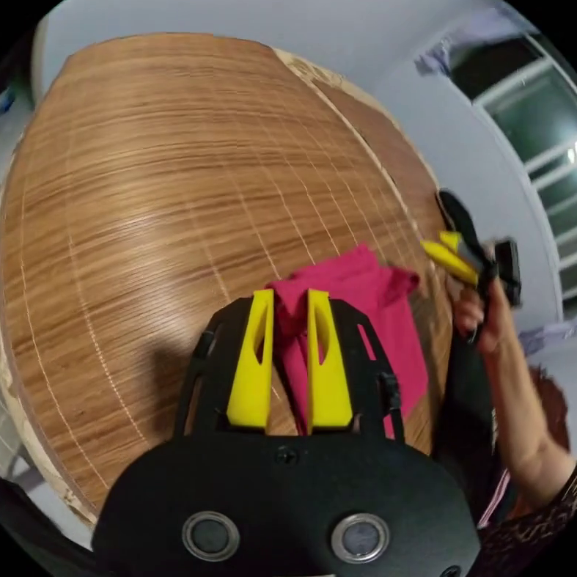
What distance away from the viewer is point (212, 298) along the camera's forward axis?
248 mm

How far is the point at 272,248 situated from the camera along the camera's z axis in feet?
1.050

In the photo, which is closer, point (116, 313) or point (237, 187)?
point (116, 313)

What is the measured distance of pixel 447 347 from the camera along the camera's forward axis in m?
0.529

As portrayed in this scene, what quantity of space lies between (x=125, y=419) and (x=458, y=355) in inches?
30.51

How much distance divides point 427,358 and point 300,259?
43.1 cm

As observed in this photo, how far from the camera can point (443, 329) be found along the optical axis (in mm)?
538

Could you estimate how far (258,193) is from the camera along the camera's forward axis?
33.3 cm

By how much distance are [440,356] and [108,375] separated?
0.735 metres

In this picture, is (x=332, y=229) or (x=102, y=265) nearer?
(x=102, y=265)

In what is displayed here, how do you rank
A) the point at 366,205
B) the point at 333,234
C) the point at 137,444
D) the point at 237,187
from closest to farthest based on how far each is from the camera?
the point at 137,444, the point at 237,187, the point at 333,234, the point at 366,205

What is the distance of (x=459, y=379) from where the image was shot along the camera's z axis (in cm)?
44.0

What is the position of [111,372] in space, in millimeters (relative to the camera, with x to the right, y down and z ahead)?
(-199, 92, 167)

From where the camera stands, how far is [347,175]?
19.52 inches

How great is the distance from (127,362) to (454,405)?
2.376 ft

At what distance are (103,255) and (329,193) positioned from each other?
17.15 inches

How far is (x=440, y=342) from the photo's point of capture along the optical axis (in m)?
0.511

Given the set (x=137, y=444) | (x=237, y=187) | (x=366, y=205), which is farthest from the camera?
(x=366, y=205)

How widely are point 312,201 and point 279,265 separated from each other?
173 mm

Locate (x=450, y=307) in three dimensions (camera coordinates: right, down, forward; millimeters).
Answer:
(579, 62, 604)

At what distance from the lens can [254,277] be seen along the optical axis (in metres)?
0.290

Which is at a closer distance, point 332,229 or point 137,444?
point 137,444

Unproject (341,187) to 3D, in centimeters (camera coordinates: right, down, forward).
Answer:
(12.8, -24.7, 46.2)
